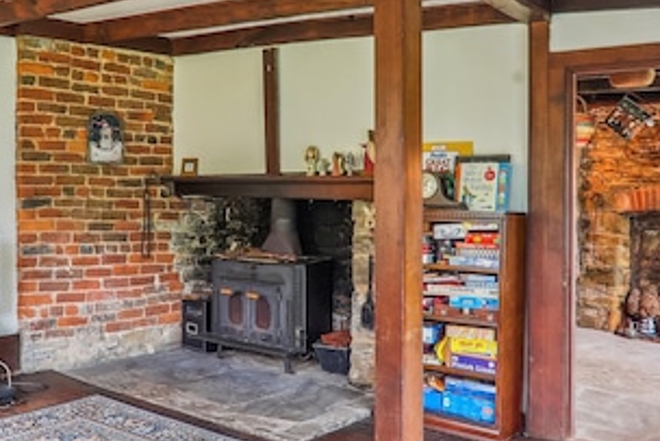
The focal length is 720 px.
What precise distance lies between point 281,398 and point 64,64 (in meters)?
2.86

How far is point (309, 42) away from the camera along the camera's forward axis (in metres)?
5.12

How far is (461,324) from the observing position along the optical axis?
4.08m

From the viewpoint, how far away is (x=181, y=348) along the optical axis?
5.85m

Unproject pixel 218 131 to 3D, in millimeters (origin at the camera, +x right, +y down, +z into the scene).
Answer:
(-909, -716, 5670)

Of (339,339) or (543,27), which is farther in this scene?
(339,339)

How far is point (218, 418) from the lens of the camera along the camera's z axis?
13.4ft

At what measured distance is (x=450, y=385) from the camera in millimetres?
4113

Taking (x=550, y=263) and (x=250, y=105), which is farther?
(x=250, y=105)

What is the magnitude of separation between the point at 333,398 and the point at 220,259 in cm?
155

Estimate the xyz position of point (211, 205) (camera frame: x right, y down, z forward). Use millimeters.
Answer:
(-1037, -133, 6120)

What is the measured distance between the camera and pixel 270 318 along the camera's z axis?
536 cm

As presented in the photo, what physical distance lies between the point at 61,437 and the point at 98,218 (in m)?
2.11

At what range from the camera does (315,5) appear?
13.7 feet

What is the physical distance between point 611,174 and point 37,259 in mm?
5647

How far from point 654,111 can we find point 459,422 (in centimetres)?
372

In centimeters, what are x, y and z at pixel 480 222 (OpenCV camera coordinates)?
(82, 1, 404)

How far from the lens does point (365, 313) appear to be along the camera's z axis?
15.9 feet

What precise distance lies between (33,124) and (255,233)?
84.3 inches

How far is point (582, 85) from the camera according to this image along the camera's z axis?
5985mm

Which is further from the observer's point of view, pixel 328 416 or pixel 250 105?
pixel 250 105
